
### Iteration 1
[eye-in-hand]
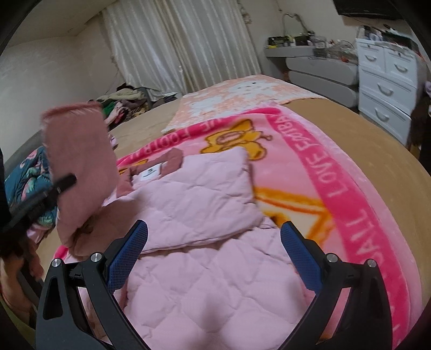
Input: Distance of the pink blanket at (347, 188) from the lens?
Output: Depth: 23.1 cm.
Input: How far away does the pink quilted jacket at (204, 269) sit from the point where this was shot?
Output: Somewhere near 20.5 cm.

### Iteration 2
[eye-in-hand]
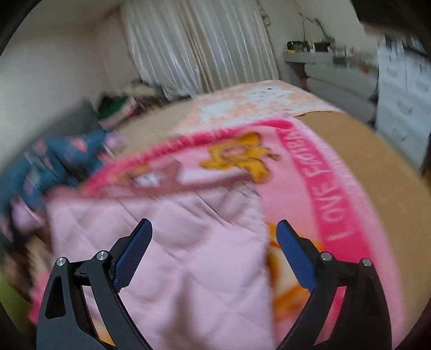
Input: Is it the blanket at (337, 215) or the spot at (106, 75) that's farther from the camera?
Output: The spot at (106, 75) lies farther out.
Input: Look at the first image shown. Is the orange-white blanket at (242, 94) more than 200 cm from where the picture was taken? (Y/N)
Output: N
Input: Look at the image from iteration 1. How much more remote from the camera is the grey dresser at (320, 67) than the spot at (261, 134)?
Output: About 59.7 cm further away.
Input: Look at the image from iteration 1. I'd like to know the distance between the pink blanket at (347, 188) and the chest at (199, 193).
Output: ~27.7 cm
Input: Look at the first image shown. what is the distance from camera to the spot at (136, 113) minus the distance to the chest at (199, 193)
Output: 169.5 cm, approximately.
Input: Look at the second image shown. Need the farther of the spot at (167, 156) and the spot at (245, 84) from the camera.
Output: The spot at (245, 84) is deeper.
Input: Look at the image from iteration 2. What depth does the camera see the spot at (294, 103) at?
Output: About 64.9 cm.
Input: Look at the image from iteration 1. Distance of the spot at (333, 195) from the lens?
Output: Looks like 23.6 cm.
